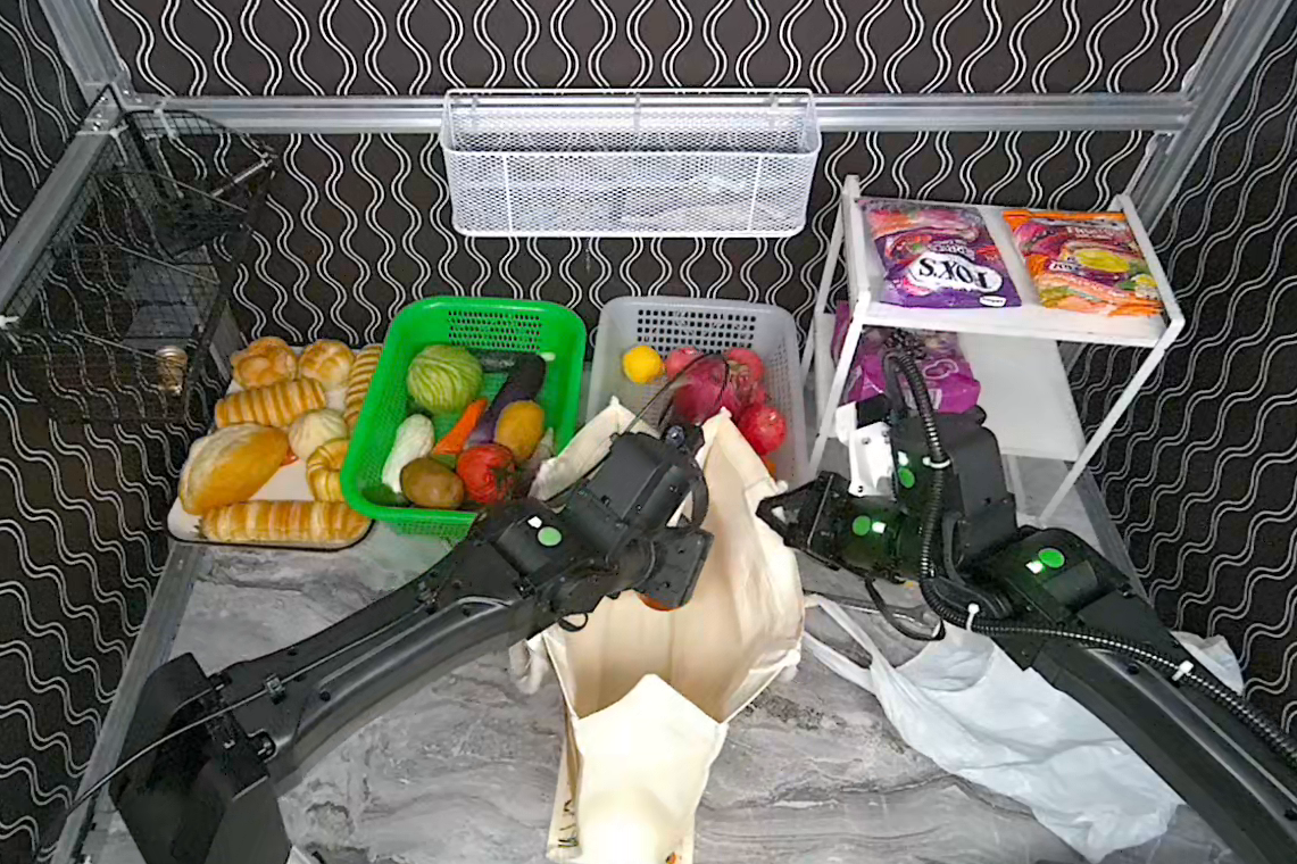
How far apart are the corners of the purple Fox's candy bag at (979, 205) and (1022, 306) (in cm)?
12.5
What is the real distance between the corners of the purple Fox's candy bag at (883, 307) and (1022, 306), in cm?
13.2
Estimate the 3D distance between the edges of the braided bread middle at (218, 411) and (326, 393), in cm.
14.1
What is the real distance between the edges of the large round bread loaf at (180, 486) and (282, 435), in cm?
13.5
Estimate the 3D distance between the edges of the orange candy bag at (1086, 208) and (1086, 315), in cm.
13.9
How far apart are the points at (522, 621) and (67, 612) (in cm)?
60.7
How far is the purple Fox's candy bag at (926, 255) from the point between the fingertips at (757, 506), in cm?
29.4
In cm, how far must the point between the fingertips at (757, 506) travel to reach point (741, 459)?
5.1
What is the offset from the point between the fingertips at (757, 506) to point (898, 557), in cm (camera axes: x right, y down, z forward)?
7.7, 2.9, -14.1
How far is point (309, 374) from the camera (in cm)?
117.6
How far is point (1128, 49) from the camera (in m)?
0.916
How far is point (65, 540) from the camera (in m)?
0.867
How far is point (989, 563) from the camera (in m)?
0.542
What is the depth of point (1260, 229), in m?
0.861
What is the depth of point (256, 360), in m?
1.174
